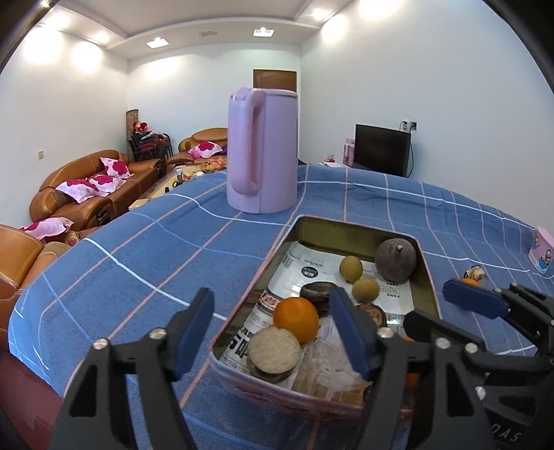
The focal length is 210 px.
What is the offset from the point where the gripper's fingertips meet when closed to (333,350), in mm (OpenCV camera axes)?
(49, 55, 14)

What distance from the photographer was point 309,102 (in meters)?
3.272

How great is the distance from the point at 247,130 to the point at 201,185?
203mm

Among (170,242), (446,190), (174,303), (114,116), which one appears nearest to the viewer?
(174,303)

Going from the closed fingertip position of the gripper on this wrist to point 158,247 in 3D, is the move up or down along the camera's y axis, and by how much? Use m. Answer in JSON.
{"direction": "up", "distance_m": 0.021}

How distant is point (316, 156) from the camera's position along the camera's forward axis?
336.2 centimetres

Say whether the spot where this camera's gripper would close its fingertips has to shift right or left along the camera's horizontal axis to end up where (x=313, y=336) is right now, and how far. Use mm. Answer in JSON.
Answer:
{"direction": "right", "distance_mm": 32}

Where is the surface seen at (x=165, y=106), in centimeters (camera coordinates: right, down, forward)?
(-205.4, -253.8, 317.5)

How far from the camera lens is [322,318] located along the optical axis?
174 mm

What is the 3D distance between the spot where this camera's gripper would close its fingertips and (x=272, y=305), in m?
0.058

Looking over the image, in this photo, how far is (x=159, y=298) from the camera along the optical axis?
18.3 centimetres

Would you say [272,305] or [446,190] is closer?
[272,305]

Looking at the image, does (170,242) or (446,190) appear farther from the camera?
(446,190)

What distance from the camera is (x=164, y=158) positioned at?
130.99 inches

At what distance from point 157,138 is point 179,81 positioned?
4.226ft

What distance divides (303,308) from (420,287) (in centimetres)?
12.4

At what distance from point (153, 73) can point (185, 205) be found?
453.9 cm

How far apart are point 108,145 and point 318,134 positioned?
3.587 metres

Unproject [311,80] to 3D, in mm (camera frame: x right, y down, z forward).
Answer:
(723, -2790, 2968)

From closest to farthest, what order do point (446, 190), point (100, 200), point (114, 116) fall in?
point (446, 190), point (100, 200), point (114, 116)

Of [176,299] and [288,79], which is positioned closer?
[176,299]

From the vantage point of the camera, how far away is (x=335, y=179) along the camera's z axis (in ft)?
1.399

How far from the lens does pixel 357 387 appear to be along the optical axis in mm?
114

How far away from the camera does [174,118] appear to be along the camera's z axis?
333.8cm

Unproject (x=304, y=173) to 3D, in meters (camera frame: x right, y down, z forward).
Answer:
(0.075, -0.141, 0.456)

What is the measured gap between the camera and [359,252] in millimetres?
247

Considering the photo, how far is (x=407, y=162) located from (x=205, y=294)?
175.0cm
